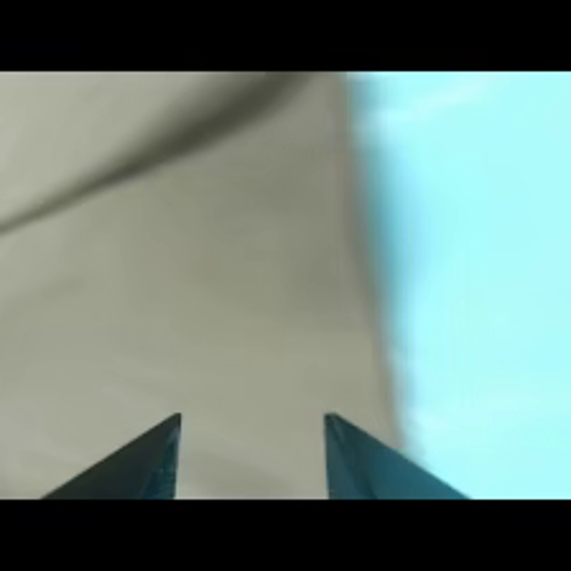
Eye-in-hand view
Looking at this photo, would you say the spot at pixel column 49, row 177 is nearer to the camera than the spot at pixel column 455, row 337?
No
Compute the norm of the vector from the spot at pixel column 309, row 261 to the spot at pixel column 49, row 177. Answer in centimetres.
18.2 cm
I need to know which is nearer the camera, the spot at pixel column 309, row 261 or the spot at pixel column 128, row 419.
The spot at pixel column 309, row 261
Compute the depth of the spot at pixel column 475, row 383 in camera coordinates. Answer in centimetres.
21.4 cm
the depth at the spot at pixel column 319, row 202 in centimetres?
23.9 cm
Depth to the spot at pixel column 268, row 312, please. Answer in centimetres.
26.6 cm
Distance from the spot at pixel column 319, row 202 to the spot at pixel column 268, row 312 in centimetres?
5.6 cm
